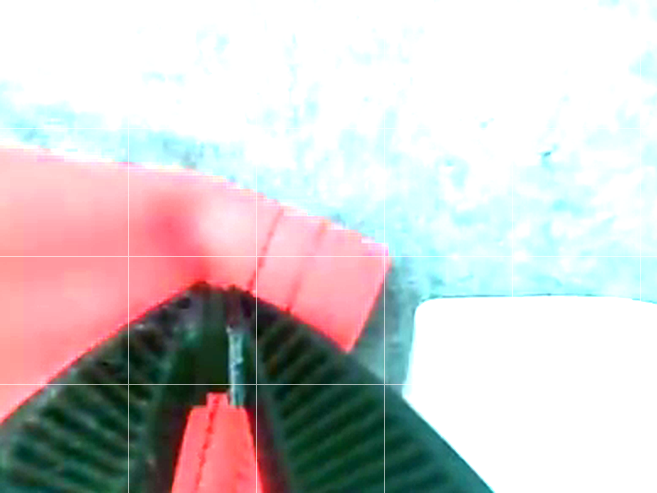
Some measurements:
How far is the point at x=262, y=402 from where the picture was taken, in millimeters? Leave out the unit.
107
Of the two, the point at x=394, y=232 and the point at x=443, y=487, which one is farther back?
point at x=394, y=232
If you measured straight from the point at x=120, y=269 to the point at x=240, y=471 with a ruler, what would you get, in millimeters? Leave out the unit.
39
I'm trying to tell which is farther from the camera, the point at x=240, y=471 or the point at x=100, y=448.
point at x=240, y=471
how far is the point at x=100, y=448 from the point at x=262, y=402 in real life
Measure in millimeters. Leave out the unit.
23
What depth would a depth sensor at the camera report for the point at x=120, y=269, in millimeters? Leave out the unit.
121
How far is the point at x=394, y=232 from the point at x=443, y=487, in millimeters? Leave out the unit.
45
